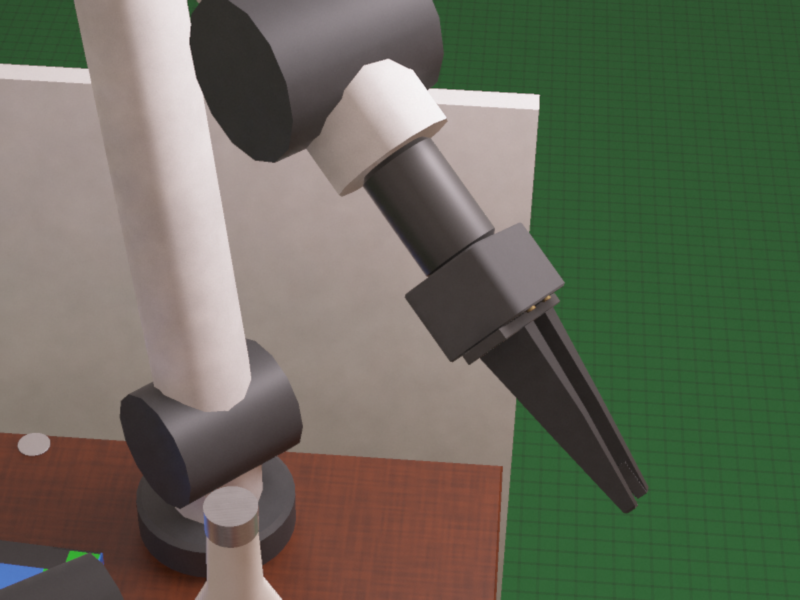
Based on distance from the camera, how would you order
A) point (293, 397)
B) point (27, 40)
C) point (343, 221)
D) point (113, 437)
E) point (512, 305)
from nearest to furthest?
point (512, 305) → point (293, 397) → point (343, 221) → point (113, 437) → point (27, 40)

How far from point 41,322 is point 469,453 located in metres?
0.399

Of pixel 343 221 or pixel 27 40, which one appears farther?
pixel 27 40

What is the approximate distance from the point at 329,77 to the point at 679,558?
5.362ft

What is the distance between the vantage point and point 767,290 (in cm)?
287.0

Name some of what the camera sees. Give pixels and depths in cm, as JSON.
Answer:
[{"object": "coin", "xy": [34, 444], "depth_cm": 148.0}]

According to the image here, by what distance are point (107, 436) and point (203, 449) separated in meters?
0.444

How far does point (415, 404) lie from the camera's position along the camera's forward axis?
167.0 cm

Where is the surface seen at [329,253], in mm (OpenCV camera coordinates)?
(-59, -39, 1565)

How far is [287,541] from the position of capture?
55.18 inches

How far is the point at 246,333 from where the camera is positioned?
1630mm

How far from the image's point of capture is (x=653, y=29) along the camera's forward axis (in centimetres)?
343.0

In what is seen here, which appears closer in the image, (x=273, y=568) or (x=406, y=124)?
(x=406, y=124)

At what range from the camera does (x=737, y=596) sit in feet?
7.890

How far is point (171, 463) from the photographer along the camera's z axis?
1.314 metres

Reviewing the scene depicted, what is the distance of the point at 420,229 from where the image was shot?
3.124 feet

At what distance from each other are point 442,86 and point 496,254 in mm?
2371

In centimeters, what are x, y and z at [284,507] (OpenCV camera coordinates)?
(-8.5, 15.3, 138.8)
